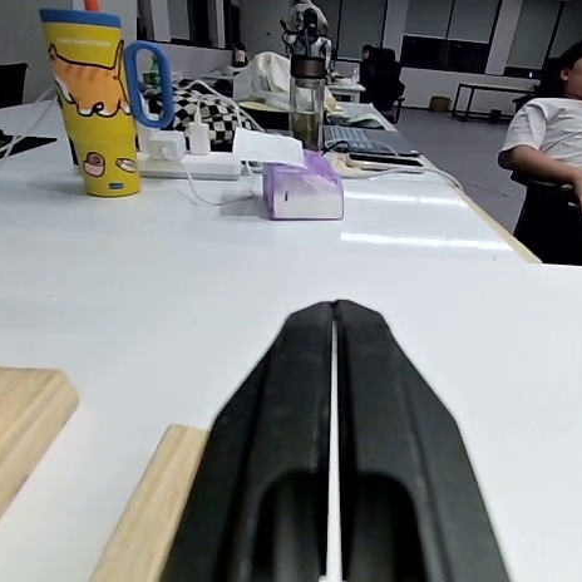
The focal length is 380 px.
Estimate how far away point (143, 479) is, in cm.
15.6
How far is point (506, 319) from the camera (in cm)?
31.5
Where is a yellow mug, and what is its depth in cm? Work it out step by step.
Pixel: (93, 62)
Opposite edges: (62, 107), (171, 82)
Apparent size = sqrt((171 - 62)^2 + (107 - 82)^2) = 112 px
Physical size: about 12.9 cm
Depth = focal length * physical size / apparent size = 380 * 12.9 / 112 = 43.8 cm
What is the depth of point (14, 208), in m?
0.445
